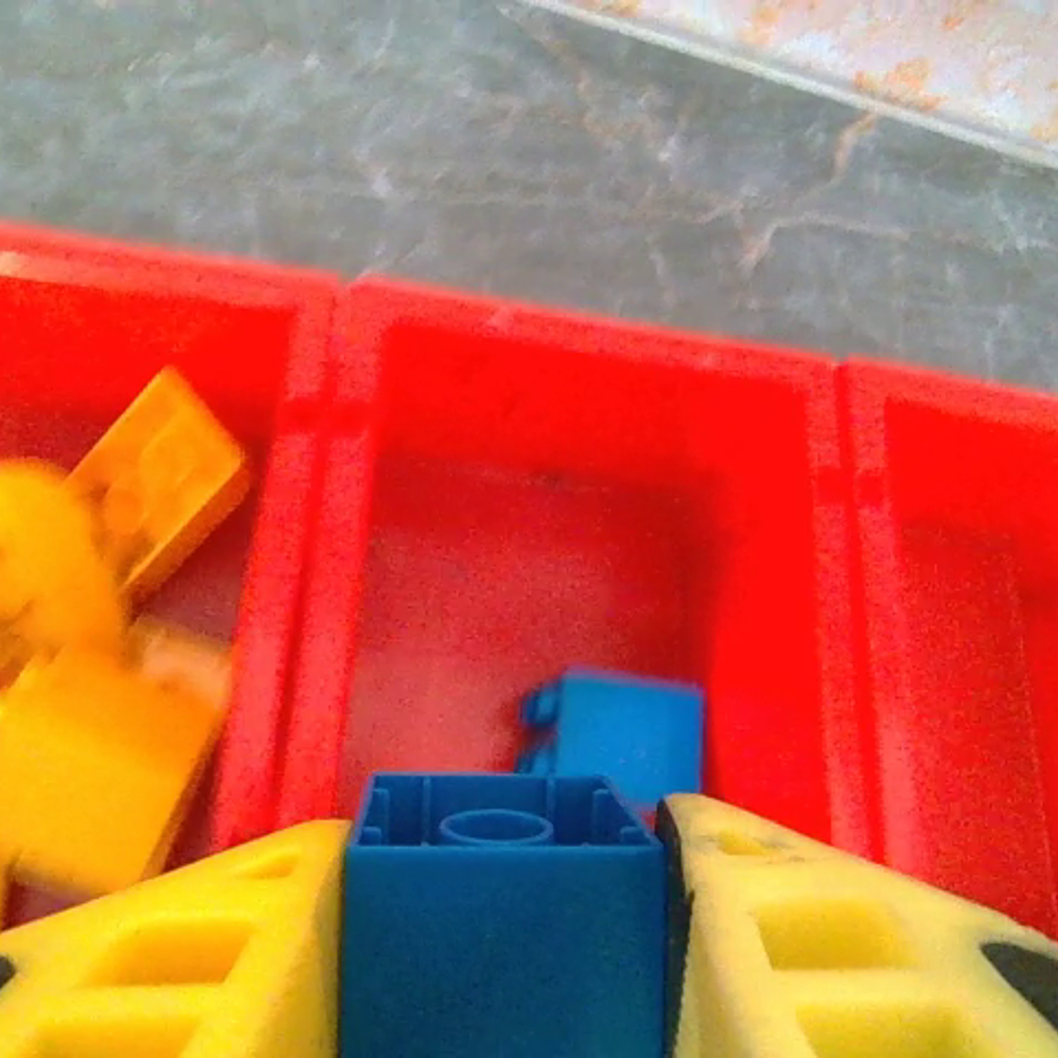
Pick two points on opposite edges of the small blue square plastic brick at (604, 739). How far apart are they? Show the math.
Real size: about 4.3 cm
Endpoints: (535, 729), (701, 753)
Size in pixels = sqrt((701 - 535)^2 + (753 - 729)^2) = 168 px
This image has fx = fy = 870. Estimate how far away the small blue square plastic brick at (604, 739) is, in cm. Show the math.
Depth = focal length * real size / size in pixels = 870 * 4.3 / 168 = 22.3 cm
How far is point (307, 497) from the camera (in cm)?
17.7
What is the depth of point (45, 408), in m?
0.239
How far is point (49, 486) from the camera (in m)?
0.191
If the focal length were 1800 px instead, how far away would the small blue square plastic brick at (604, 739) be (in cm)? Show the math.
Depth = focal length * real size / size in pixels = 1800 * 4.3 / 168 = 46.1 cm
